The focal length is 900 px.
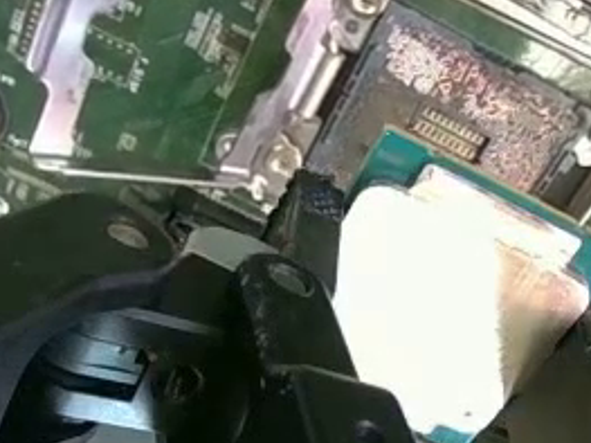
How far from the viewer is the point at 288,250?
124mm

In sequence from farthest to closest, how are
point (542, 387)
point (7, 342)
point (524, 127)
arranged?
point (524, 127) → point (542, 387) → point (7, 342)

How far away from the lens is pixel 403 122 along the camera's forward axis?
228mm

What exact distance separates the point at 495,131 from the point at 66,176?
11.4 cm

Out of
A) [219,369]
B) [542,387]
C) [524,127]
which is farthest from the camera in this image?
[524,127]

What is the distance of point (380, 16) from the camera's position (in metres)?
0.216

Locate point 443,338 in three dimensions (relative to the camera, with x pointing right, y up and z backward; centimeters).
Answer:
(2.5, -1.9, -14.5)

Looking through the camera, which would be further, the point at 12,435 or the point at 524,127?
the point at 524,127

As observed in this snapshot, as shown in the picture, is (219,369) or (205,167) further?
(205,167)

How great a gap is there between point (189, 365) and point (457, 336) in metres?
0.055

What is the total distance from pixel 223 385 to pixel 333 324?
0.015m

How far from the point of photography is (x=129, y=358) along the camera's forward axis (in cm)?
10.5

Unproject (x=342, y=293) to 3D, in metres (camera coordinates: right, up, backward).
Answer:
(0.008, -0.012, -0.142)

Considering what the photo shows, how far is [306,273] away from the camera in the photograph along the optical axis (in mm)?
115

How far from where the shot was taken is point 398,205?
13.4cm

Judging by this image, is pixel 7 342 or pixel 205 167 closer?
pixel 7 342

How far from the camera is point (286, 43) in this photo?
22.5 centimetres

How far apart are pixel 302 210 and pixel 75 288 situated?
46 mm

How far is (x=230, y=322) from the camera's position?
0.108 m

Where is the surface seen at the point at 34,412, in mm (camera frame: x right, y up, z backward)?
(-29, -21, -99)

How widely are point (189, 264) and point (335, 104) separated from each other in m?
0.116

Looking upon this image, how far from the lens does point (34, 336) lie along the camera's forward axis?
88 millimetres

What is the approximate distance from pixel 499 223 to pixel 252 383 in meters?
0.056
